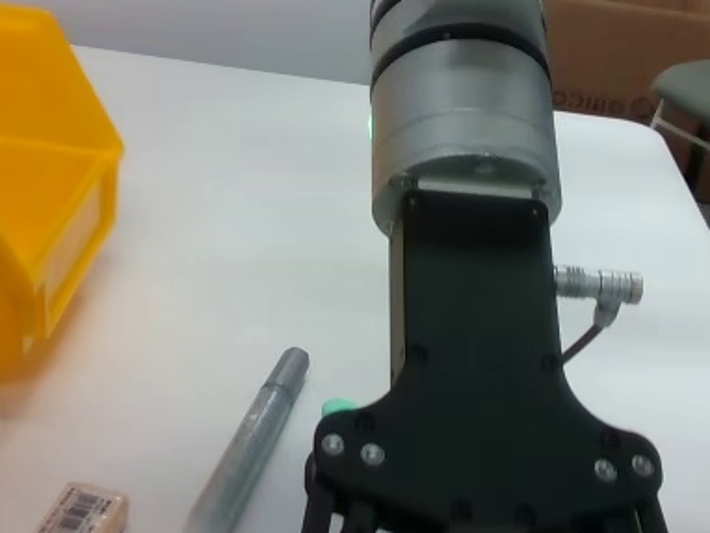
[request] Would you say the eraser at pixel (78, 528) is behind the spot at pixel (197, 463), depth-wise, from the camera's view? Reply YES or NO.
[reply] NO
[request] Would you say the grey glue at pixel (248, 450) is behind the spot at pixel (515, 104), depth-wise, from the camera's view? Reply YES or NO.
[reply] YES
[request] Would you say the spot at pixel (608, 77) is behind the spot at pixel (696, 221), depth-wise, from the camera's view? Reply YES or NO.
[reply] YES
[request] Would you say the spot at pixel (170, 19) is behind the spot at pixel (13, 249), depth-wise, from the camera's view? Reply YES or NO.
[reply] YES
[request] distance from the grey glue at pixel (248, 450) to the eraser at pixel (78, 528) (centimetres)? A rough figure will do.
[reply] approx 7 cm
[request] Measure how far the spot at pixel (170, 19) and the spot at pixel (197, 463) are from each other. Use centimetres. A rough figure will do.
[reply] Estimated: 56 cm.
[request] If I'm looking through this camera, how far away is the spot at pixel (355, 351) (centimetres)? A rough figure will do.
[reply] Estimated at 51 cm.
